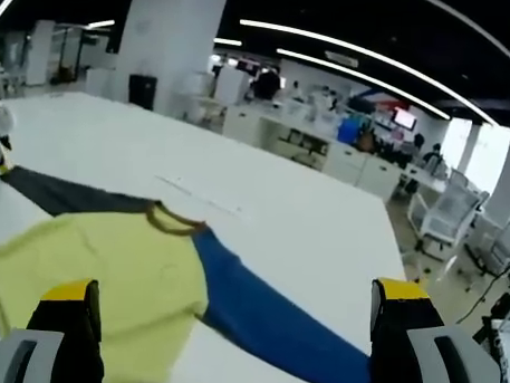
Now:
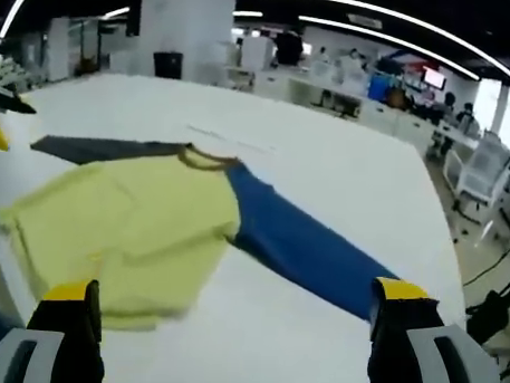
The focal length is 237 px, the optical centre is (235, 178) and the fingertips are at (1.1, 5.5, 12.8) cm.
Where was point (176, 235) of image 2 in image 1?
[147, 310]
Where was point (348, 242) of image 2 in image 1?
[311, 318]
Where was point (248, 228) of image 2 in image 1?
[215, 305]
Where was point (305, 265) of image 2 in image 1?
[269, 342]
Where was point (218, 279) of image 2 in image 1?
[188, 356]
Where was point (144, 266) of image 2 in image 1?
[118, 341]
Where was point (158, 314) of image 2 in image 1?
out of view
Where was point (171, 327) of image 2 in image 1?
out of view
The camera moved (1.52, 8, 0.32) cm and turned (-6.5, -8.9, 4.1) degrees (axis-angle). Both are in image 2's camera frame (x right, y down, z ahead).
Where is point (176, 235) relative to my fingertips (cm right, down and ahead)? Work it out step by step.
In image 1: (147, 310)
Lens distortion: too large to triangulate
Depth ~ 30.5 cm
Right of the camera ~ -7.8 cm
Down from the camera ~ 7.6 cm
Offset = (right, down, depth) - fingertips = (-7.8, 7.6, 30.5) - (1.1, 5.5, 12.8) = (-8.9, 2.1, 17.7) cm
Between the fingers? no
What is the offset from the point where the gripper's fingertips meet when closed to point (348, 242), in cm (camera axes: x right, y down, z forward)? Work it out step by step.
In image 1: (311, 318)
Lens distortion: too large to triangulate
Depth ~ 32.0 cm
Right of the camera ~ 17.1 cm
Down from the camera ~ 9.7 cm
Offset = (right, down, depth) - fingertips = (17.1, 9.7, 32.0) - (1.1, 5.5, 12.8) = (16.0, 4.2, 19.2) cm
Between the fingers? no
